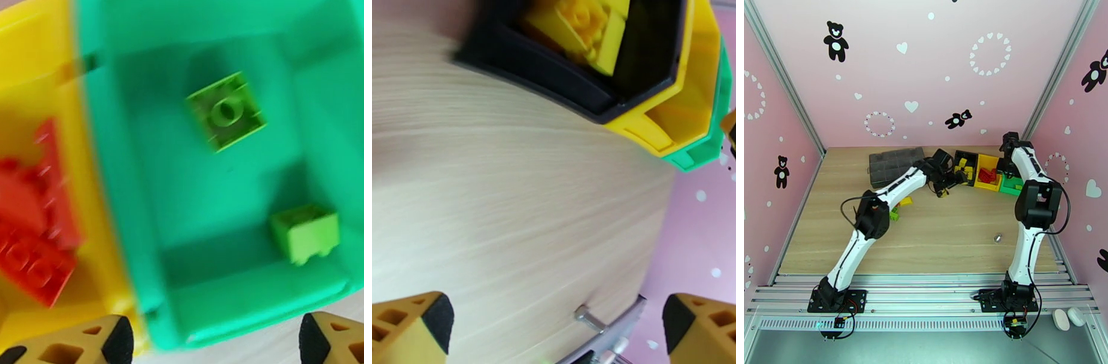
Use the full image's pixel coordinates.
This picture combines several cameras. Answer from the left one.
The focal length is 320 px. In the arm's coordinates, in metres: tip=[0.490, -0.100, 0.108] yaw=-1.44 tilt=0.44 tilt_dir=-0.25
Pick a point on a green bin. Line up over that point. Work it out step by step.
Green bin: at (351, 128)
Spot straight below the gripper: (187, 249)
Error right in the picture ≈ 0.073 m
Error up in the picture ≈ 0.068 m
Picture right, in the arm's axes = (cos(yaw), sin(yaw)) = (cos(-1.44), sin(-1.44)) = (0.130, -0.991)
Picture up, in the arm's axes = (-sin(yaw), cos(yaw)) = (0.991, 0.130)
Move = error right · picture right + error up · picture up = 0.073 · (0.130, -0.991) + 0.068 · (0.991, 0.130) = (0.077, -0.064) m
Target = tip + move = (0.490, -0.100) + (0.077, -0.064) = (0.567, -0.164) m
Length of the move = √(0.077² + (-0.064)²) = 0.100 m
Lined up to begin with (within 0.02 m)? 0.100 ≥ 0.02, so no
